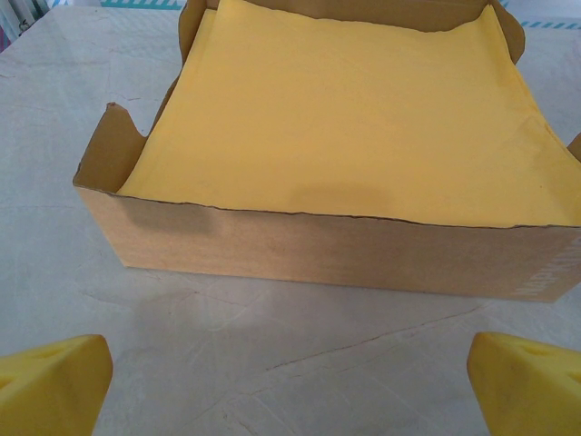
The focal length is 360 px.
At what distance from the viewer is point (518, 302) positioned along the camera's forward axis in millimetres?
164

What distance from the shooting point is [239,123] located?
0.637 ft

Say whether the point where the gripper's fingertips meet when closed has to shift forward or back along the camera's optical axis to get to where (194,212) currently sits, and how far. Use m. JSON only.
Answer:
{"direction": "forward", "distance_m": 0.032}

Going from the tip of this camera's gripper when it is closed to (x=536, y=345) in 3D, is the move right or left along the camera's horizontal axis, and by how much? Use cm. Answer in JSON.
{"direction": "right", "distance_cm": 5.7}

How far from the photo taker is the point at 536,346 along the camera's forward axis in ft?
0.26

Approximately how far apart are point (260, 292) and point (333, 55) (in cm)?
16.5

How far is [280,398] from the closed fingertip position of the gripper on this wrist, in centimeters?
5.6

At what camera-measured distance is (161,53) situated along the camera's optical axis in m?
0.30

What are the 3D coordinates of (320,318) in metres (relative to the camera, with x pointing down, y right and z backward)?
(0.044, 0.016, -0.158)

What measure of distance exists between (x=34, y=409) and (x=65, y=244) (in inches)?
5.15

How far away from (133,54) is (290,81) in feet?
0.54

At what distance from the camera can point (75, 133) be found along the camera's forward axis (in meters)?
0.23

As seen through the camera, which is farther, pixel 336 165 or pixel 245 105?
pixel 245 105

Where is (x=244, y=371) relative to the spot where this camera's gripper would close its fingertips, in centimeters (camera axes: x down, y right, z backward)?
(2.6, -1.7, -5.0)

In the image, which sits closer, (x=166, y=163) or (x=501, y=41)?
(x=166, y=163)

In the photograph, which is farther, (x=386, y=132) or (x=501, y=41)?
(x=501, y=41)

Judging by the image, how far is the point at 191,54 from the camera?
22.9cm

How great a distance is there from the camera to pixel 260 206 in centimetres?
16.0

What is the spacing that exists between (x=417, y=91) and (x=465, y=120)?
0.03m

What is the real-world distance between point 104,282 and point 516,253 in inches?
6.90

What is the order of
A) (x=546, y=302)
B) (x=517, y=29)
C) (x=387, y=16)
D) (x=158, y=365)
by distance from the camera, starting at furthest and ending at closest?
(x=387, y=16)
(x=517, y=29)
(x=546, y=302)
(x=158, y=365)

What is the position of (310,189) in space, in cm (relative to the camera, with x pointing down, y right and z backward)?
(-1.4, 1.2, -16.7)

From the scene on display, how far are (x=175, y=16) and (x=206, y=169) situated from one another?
0.849 ft

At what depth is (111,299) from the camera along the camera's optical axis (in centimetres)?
16.1

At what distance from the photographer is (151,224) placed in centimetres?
13.6

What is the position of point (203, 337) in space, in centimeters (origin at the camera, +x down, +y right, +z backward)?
(5.0, -3.5, -15.1)

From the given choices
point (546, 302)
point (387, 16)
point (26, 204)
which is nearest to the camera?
point (546, 302)
